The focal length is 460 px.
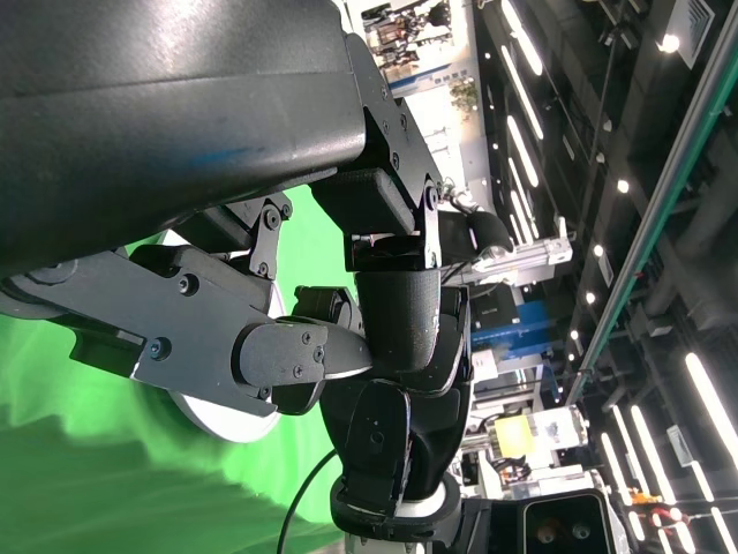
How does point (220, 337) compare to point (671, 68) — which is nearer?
point (220, 337)

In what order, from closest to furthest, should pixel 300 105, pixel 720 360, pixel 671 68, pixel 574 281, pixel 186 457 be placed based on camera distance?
pixel 300 105, pixel 186 457, pixel 671 68, pixel 720 360, pixel 574 281

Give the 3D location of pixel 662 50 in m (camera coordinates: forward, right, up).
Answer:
(2.981, 1.896, 1.512)

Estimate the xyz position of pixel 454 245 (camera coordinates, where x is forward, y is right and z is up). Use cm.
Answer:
(215.3, 36.7, 15.5)

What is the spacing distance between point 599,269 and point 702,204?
1.876 m

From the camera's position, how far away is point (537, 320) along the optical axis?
510.9 cm

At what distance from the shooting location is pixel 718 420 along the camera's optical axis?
340.2 cm

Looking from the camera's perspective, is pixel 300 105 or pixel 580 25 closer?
pixel 300 105

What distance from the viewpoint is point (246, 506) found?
39.0 centimetres

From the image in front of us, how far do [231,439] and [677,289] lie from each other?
13.723ft

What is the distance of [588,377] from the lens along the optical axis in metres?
5.128

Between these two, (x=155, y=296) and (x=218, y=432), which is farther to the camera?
(x=218, y=432)

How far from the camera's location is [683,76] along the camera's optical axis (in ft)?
10.022

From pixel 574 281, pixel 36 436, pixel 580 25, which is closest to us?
pixel 36 436

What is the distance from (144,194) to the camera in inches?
2.38

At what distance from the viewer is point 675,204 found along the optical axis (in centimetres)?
333.3

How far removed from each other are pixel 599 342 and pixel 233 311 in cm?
543.4

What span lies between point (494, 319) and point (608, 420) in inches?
122.24

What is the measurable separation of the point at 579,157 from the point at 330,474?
4960mm

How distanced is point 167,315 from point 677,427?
485.5 cm

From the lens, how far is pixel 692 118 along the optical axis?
8.760 ft

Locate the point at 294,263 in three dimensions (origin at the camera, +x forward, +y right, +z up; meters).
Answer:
(0.595, -0.107, 0.019)

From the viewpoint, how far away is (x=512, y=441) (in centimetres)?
143.0
